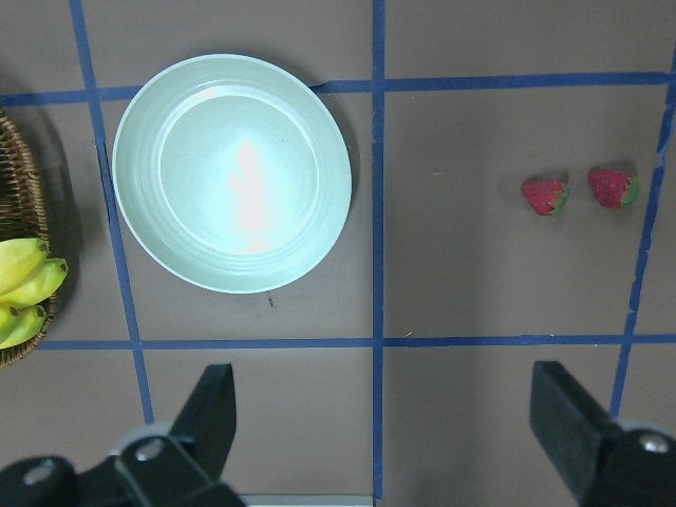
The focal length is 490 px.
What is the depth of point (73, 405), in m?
0.513
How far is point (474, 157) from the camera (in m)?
0.419
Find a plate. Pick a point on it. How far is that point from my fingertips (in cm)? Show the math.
Where the fingertips would meet: pixel (382, 372), depth ≈ 15.9 cm
Plate: pixel (233, 179), depth ≈ 42.3 cm
Ahead = object depth − fingertip depth = 42.3 − 15.9 = 26.4 cm
Right of the fingertips ≈ -10.8 cm
Down from the fingertips ≈ -10.1 cm
Straight-line distance = √(ahead² + right² + down²) = √(26.4² + (-10.8)² + (-10.1)²) = 30.3 cm
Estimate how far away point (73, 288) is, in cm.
46.8
